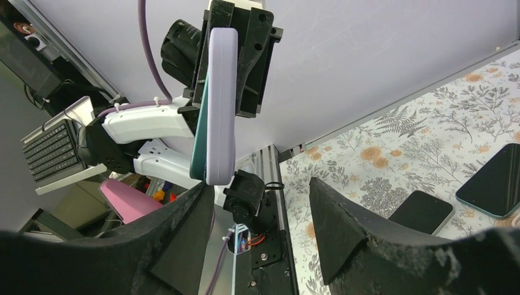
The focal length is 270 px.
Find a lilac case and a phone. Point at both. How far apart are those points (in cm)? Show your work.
Lilac case: at (222, 49), depth ≈ 11.1 cm
Phone: at (423, 213), depth ≈ 43.5 cm
Gap across the image ≈ 31.8 cm
Depth gap = 43.5 - 11.1 = 32.4 cm
Total distance = sqrt(gap across the image^2 + depth gap^2) = sqrt(31.8^2 + 32.4^2) = 45.4 cm
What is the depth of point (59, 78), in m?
0.55
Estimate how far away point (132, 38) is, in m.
0.66
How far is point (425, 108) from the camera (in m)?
0.62
